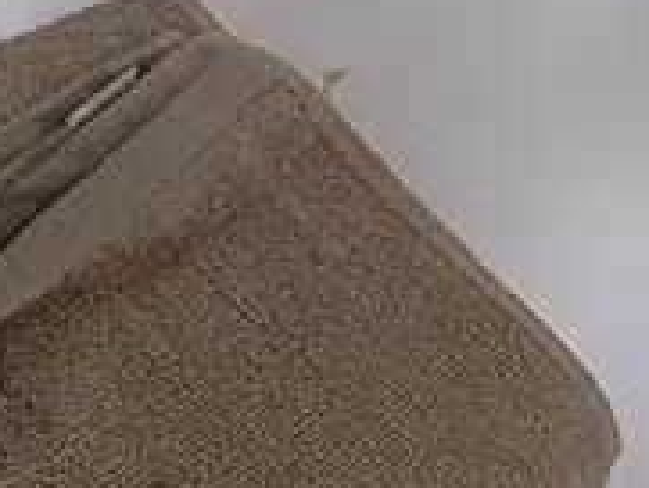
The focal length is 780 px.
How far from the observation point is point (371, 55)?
316 mm

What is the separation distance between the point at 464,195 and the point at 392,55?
0.067 m

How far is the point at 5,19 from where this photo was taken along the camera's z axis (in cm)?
25.6

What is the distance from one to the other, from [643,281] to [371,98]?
125 millimetres

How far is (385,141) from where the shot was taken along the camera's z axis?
0.298m

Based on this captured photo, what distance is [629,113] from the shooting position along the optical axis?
1.178 feet

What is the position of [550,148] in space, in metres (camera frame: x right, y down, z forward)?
(0.091, -0.039, 0.329)

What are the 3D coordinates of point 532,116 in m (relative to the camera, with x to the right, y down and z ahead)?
(0.085, -0.053, 0.334)

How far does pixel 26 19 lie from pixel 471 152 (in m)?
0.174

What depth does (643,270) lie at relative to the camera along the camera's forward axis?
0.317 metres

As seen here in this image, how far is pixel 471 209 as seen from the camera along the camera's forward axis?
0.298 m

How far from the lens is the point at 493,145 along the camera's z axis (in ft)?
1.042

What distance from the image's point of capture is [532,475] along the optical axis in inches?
8.69

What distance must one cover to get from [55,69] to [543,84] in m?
0.211

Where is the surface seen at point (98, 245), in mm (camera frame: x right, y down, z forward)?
(-63, 1, 212)

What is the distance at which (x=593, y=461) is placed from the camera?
226 millimetres
